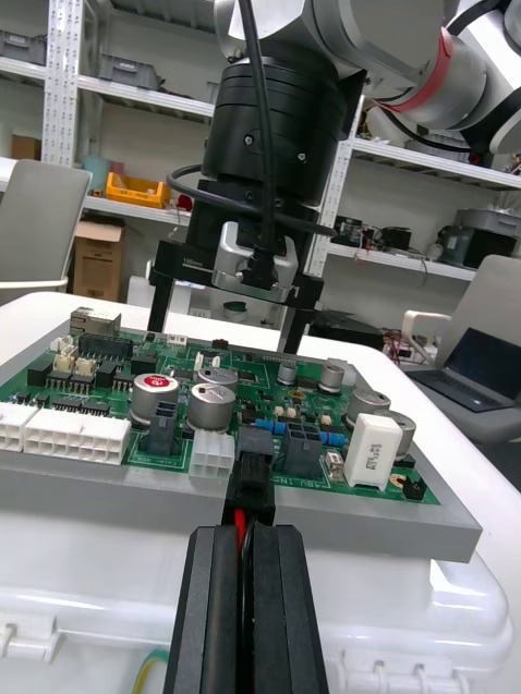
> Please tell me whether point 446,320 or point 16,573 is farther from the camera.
Looks like point 446,320.
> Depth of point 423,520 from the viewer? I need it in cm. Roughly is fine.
Close to 14 cm.
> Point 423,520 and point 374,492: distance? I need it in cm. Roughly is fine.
About 2 cm apart.
